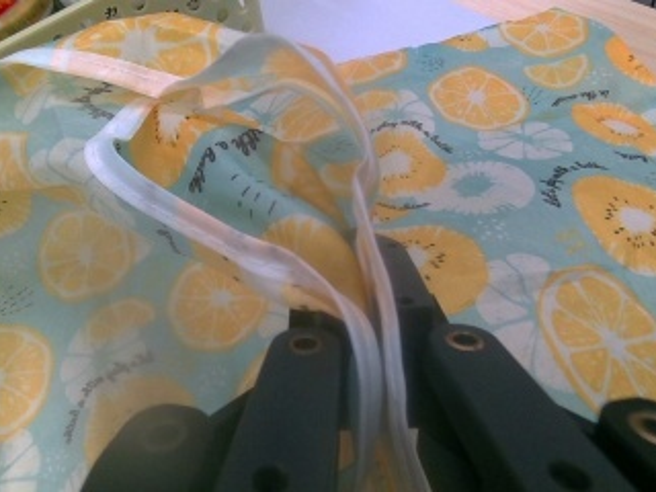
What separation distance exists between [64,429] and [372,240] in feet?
0.462

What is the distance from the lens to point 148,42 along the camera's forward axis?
6.74 inches

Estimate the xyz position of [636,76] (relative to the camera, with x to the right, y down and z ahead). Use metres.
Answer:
(0.170, -0.093, 0.248)

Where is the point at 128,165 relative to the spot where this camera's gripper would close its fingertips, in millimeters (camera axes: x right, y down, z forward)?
(-65, -30, 18)

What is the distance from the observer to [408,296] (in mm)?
92

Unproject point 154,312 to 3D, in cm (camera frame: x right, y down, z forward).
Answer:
(-7.2, 2.8, 18.2)

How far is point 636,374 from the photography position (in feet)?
0.534

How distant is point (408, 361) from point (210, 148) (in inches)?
4.17

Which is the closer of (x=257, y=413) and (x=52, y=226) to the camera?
(x=257, y=413)

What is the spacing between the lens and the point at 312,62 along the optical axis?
16.2 cm

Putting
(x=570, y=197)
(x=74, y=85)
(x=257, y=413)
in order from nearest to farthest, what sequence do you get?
1. (x=257, y=413)
2. (x=74, y=85)
3. (x=570, y=197)

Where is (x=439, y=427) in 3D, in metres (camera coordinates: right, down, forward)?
(0.019, 0.031, 0.075)

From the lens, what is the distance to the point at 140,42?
17.1 centimetres

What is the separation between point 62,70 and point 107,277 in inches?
3.20

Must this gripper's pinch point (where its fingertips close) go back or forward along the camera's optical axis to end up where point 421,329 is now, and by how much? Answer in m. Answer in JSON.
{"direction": "back", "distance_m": 0.025}

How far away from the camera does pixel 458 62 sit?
0.865 feet

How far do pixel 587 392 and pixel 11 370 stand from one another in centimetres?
22.2

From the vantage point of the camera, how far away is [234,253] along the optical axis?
109mm

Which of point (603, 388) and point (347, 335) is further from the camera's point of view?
point (603, 388)

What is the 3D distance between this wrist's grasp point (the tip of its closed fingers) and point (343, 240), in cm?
1.3

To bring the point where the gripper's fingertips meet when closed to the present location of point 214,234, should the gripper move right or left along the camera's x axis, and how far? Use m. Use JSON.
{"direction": "left", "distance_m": 0.035}

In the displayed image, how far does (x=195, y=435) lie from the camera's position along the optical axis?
6.0 centimetres

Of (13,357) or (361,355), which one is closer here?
(361,355)

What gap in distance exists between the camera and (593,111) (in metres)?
0.238

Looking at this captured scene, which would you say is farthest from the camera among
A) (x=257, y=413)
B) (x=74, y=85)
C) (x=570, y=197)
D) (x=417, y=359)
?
(x=570, y=197)

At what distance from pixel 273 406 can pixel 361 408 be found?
0.085ft

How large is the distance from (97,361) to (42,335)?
1.12 inches
